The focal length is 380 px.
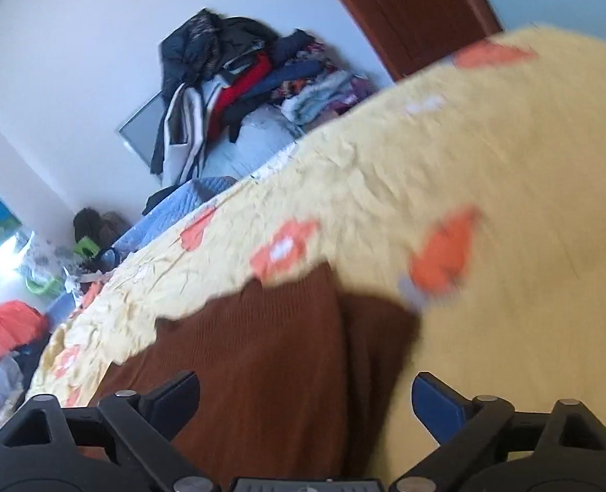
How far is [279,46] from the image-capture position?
6.249 ft

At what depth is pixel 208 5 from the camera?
77.95 inches

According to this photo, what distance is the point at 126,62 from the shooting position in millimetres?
2188

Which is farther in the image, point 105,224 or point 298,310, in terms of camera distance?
point 105,224

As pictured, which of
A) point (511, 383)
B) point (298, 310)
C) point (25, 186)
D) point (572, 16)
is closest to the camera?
point (511, 383)

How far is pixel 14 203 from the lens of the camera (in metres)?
2.35

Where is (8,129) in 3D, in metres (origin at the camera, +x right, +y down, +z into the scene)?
(-2.486, -1.074, 2.392)

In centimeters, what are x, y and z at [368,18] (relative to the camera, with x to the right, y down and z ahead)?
(39.6, -141.5, 201.1)

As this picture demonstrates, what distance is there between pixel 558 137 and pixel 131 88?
268.6 cm

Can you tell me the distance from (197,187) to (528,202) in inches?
38.34

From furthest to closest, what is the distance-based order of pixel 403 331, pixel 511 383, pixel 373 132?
pixel 373 132 → pixel 403 331 → pixel 511 383

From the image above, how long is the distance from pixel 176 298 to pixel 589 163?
0.50m

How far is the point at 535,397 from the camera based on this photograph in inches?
5.36

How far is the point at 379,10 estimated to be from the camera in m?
1.98

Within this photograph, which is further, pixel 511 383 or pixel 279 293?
pixel 279 293

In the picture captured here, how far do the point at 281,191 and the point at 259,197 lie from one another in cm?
5.2

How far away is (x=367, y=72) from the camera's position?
2.19 m

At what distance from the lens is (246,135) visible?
6.379ft

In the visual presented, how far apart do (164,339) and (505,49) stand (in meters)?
0.60

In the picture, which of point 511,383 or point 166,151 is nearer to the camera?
point 511,383

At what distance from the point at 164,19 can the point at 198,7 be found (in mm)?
242

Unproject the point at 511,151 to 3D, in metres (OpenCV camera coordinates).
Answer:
(0.171, -0.083, 0.274)

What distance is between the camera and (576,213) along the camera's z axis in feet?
0.62
